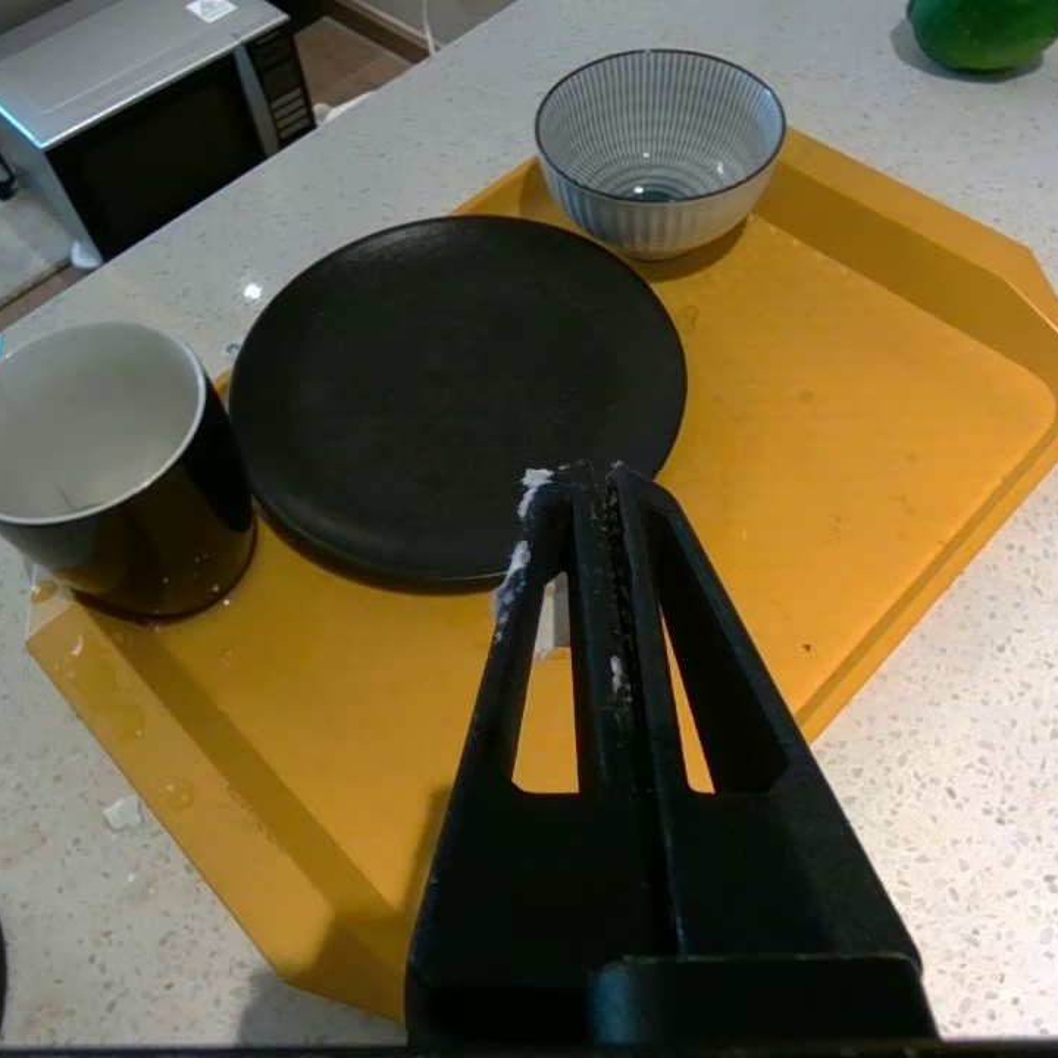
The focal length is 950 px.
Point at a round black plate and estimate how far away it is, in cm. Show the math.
Pixel: (453, 390)
Edges: (266, 515), (630, 269)
Span in pixels = sqrt((630 - 266)**2 + (515 - 269)**2) = 439 px
True span ~ 20.8 cm
Depth = focal length * true span / span in pixels = 950 * 20.8 / 439 = 45.0 cm
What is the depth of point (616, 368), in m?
0.44
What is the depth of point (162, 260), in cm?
51.0
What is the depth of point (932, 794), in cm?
33.7
